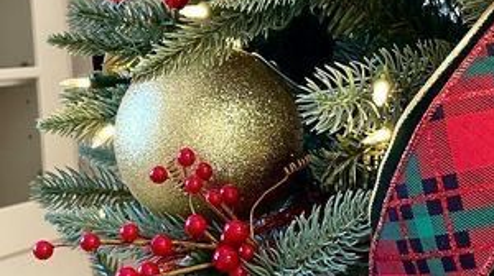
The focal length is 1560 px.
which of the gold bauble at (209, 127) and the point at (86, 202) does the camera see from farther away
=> the point at (86, 202)
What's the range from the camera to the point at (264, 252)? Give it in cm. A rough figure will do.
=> ~83 centimeters
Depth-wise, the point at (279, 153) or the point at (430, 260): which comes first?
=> the point at (430, 260)
